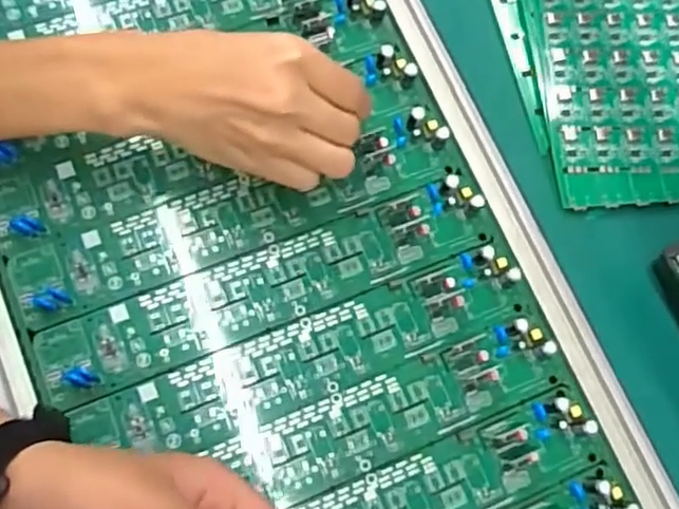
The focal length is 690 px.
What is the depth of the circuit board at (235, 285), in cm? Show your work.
Edges: (36, 374), (481, 210)
Physical span ≈ 27.8 cm
Span in the image = √((481 − 36)² + (374 − 210)²) = 474 px
Depth = focal length × physical span / span in the image = 690 × 27.8 / 474 = 40.5 cm
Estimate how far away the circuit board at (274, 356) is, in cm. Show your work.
Edges: (98, 443), (498, 281)
Physical span ≈ 24.9 cm
Span in the image = √((498 − 98)² + (443 − 281)²) = 432 px
Depth = focal length × physical span / span in the image = 690 × 24.9 / 432 = 39.8 cm
